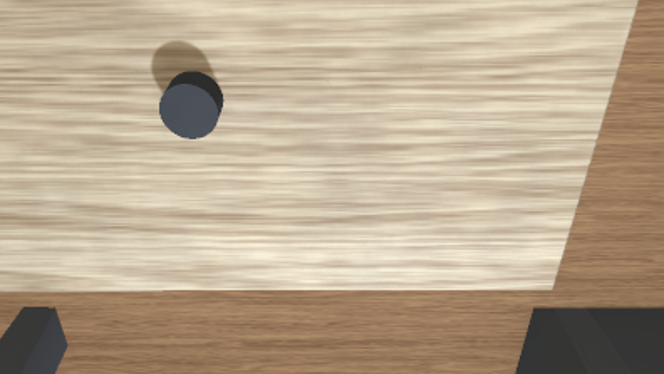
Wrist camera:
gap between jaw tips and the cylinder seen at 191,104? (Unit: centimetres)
32.4 centimetres.
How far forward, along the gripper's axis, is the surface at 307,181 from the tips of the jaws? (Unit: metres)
0.327 metres.
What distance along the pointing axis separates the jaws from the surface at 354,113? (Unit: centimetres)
32.6 centimetres.
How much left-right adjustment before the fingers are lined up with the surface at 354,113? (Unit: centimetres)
Right 3.4 centimetres.
